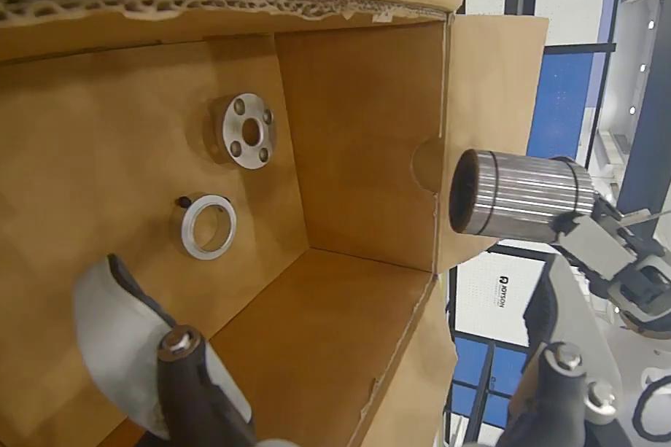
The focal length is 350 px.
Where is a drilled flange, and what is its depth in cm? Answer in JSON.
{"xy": [245, 132], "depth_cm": 27.0}
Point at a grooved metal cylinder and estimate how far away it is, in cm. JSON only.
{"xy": [517, 194], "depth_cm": 19.6}
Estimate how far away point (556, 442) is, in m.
0.065
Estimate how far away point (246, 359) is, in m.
0.270
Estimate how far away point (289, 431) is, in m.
0.218
